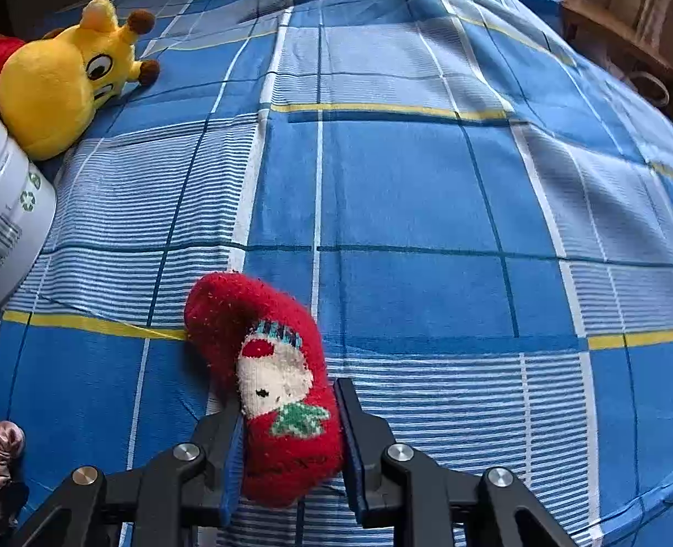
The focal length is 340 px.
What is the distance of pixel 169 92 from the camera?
9.08 inches

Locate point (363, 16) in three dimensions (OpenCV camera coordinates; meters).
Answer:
(0.038, -0.265, 0.275)

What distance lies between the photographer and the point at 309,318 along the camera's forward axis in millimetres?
116

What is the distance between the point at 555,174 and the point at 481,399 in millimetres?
154

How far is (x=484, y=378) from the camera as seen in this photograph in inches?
5.09

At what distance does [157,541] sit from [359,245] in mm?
141

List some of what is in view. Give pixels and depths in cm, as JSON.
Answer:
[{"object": "yellow plush giraffe", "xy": [58, 84], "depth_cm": 14.7}, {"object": "bedspread", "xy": [410, 200], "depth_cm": 17.3}]

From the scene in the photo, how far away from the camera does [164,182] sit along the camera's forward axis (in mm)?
182

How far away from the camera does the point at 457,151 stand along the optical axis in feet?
0.624

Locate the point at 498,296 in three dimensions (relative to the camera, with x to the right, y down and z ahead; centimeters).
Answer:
(7.7, 0.9, 14.7)

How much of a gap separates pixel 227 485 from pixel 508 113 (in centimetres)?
26.3

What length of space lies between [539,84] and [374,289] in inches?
10.37

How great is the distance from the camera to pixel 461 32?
0.246m

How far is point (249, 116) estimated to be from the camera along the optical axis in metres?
0.206

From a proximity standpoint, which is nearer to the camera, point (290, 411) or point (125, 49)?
point (290, 411)

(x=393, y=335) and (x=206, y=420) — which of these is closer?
(x=206, y=420)

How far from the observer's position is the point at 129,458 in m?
0.109

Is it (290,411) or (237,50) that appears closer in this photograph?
(290,411)
